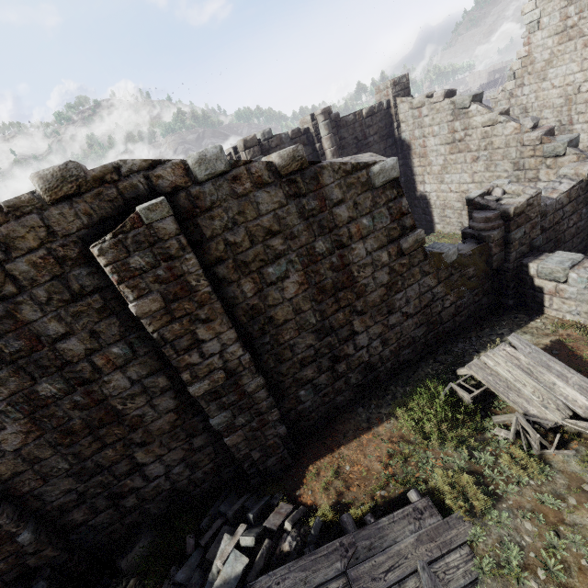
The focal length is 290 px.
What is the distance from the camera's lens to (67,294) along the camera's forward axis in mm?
4797

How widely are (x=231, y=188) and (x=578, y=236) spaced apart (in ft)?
40.5

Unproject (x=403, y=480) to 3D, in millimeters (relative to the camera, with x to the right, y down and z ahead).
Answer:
(2257, 3824, 6043)

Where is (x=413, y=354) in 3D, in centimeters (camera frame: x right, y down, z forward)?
(360, 181, 883)

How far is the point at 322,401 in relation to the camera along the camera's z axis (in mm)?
7879

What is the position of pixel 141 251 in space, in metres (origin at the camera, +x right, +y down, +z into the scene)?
(-2.44, -0.68, 4.69)

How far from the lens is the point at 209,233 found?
5.41 m

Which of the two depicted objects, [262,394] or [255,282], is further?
[262,394]

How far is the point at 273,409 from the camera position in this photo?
6.75 metres

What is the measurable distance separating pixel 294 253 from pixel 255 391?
10.2 ft

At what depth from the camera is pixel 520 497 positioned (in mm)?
5258

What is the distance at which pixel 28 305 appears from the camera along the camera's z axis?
4.63 metres

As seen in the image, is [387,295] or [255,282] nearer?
[255,282]

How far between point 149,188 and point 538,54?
62.8ft

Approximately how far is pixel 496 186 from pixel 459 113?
6.37m

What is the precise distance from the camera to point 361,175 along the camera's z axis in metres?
6.33

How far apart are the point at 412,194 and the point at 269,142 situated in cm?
923

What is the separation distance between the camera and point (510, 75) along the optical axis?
1526 cm

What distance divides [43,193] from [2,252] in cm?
107

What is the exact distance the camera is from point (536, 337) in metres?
8.23

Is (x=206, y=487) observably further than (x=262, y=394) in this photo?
Yes

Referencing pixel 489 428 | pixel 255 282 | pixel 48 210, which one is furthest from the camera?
pixel 489 428

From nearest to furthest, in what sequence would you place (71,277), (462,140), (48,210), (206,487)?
(48,210), (71,277), (206,487), (462,140)
